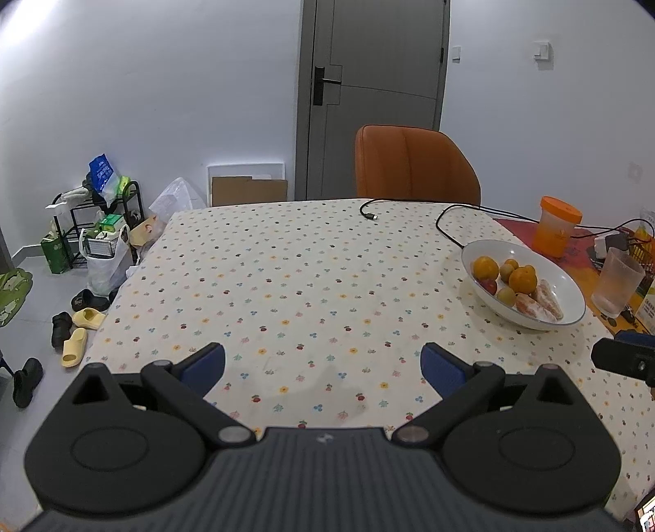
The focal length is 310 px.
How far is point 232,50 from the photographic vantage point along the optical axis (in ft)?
4.245

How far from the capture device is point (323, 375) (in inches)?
10.61

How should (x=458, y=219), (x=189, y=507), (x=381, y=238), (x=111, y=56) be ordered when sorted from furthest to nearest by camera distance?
(x=111, y=56), (x=458, y=219), (x=381, y=238), (x=189, y=507)

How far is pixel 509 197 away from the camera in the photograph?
46.49 inches

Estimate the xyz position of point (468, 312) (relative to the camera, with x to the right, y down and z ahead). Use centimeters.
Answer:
(17.9, 4.8, 35.0)

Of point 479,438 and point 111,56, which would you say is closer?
point 479,438

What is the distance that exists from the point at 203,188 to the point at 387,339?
1.709m

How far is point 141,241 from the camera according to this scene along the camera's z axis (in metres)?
1.536

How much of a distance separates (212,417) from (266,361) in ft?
0.726

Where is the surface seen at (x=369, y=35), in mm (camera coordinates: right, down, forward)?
(255, -1366, 1342)

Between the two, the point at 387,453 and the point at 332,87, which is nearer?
the point at 387,453

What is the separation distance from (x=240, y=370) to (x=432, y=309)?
232mm

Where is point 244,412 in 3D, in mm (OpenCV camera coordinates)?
(-67, 116, 229)

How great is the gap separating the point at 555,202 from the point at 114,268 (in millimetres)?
1860

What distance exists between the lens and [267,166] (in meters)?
1.690

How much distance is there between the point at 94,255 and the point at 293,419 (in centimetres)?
171.7

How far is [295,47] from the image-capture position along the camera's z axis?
4.414ft

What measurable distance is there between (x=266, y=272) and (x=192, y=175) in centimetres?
155.1

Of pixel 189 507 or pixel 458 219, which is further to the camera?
pixel 458 219

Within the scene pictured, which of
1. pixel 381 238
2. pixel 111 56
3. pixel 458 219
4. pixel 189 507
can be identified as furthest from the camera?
pixel 111 56

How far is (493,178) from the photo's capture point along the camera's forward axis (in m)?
1.274

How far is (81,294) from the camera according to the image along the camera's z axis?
4.276ft

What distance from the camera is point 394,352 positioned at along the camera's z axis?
0.298 m
